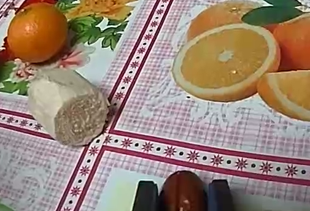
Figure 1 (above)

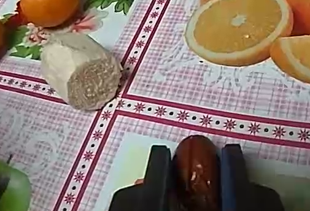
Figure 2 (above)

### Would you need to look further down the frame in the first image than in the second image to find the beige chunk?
Yes

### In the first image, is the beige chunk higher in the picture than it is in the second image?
No

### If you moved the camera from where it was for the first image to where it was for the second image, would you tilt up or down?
Down

